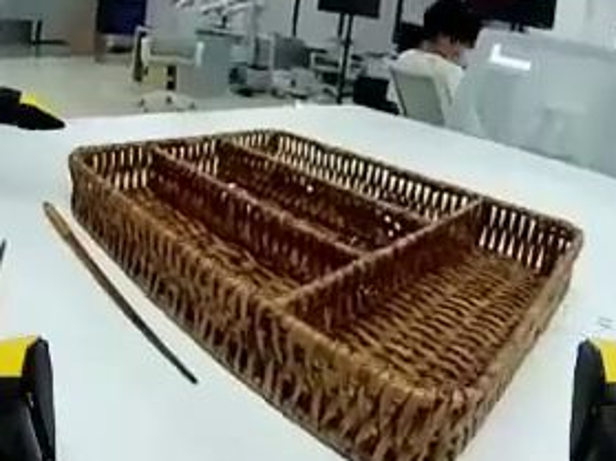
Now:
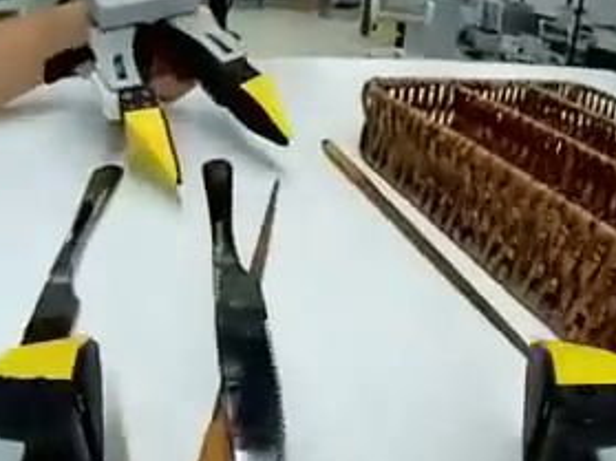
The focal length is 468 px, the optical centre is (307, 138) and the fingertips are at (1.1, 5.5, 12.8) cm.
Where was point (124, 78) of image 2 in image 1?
out of view
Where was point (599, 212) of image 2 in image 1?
[254, 248]
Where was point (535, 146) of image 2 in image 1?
[208, 197]
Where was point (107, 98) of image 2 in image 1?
out of view
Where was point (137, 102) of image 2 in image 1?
out of view
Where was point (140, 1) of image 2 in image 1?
out of view
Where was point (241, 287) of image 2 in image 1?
out of view
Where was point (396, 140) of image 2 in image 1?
[91, 201]
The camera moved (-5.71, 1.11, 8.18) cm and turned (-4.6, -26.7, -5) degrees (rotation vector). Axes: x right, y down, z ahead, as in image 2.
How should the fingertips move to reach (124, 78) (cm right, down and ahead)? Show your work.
Match in image 1: out of view, so can't triangulate
Depth by eye ≈ 28.3 cm
Right of the camera ≈ -11.8 cm
Down from the camera ≈ -3.9 cm
Offset = (right, down, depth) - fingertips = (-11.8, -3.9, 28.3) - (1.1, 5.5, 12.8) = (-12.9, -9.4, 15.5) cm
Between the fingers? no
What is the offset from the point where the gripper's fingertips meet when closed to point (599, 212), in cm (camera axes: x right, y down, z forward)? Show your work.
Match in image 1: (254, 248)
Lens distortion: too large to triangulate
Depth by eye ≈ 22.5 cm
Right of the camera ≈ 16.5 cm
Down from the camera ≈ 4.2 cm
Offset = (right, down, depth) - fingertips = (16.5, 4.2, 22.5) - (1.1, 5.5, 12.8) = (15.4, -1.3, 9.7) cm
Between the fingers? no
